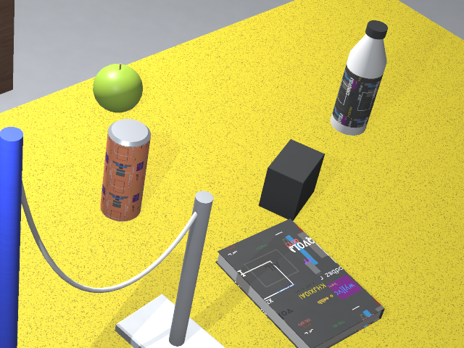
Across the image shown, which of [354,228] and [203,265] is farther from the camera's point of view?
[354,228]

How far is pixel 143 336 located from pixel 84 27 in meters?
2.325

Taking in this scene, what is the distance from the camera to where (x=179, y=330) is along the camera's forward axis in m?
1.086

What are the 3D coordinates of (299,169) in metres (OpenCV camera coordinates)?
(0.089, -0.006, 1.291)

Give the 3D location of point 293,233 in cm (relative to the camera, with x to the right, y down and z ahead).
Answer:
(8.1, 7.7, 127.0)

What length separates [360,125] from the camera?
1.476m

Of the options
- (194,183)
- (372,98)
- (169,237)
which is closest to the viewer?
(169,237)

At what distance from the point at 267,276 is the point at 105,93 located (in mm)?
381

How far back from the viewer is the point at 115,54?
10.524 feet

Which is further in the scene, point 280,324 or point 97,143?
point 97,143

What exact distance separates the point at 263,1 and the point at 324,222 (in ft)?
7.882

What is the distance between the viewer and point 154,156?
4.506 ft

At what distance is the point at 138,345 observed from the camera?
1.100 metres

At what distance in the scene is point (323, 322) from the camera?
1.161 m

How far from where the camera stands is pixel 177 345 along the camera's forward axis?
1103mm

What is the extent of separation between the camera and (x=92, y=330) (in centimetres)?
112.1

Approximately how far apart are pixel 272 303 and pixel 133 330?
0.173 metres
